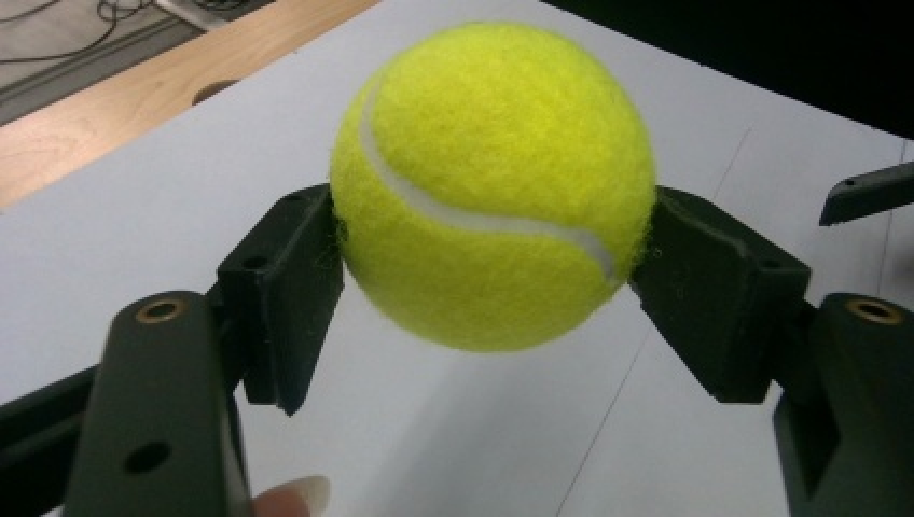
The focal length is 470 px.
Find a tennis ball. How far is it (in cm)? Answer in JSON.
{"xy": [492, 162], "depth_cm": 6.4}
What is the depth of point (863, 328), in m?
0.065
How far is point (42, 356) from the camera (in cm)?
19.3
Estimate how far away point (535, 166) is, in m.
0.064
